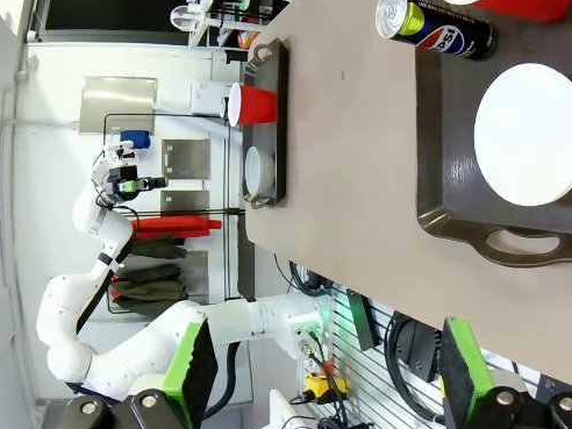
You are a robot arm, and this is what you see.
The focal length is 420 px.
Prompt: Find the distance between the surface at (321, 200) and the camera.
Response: 79.7 centimetres

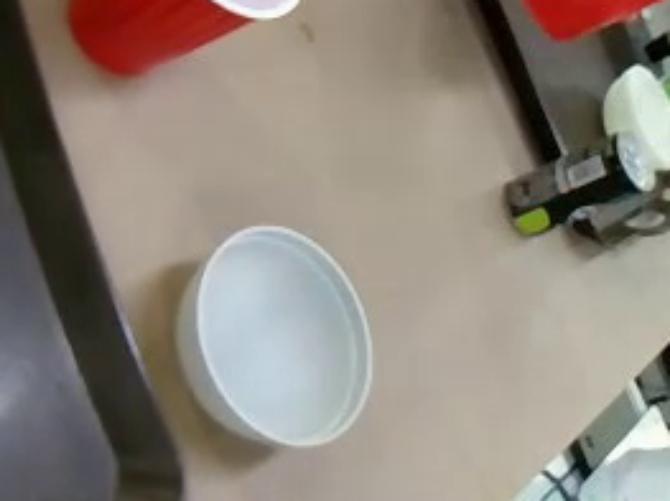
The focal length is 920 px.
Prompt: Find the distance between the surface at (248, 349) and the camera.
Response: 48.6 centimetres

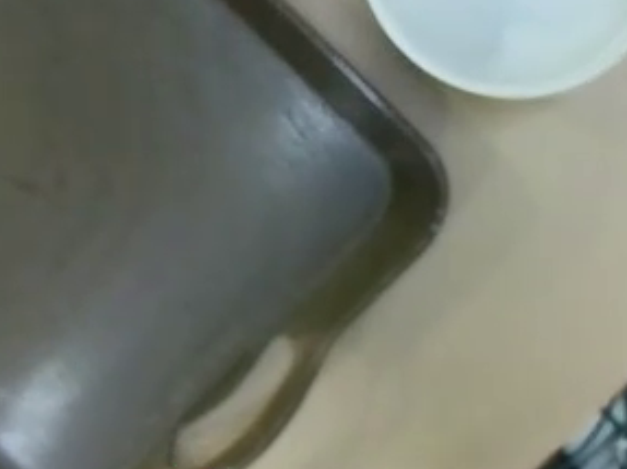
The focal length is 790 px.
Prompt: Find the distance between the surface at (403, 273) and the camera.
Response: 32.3 centimetres

